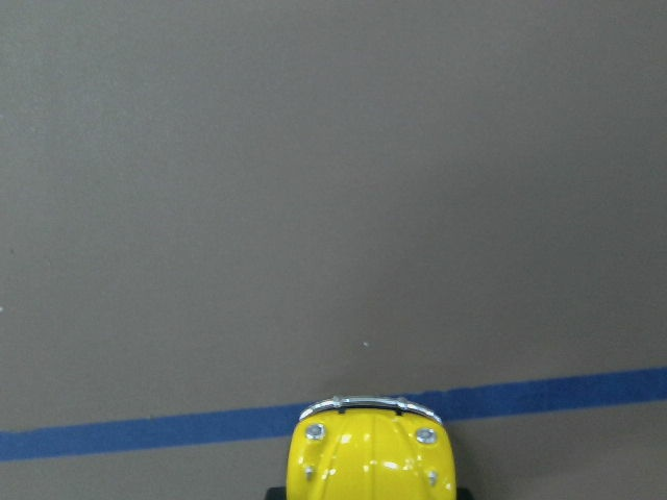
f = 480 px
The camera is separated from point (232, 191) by 6.7 in.
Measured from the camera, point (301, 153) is 6.6 in away.
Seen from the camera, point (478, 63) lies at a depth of 6.5 in.
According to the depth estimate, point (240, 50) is 6.8 in from the camera.
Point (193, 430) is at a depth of 6.5 in.
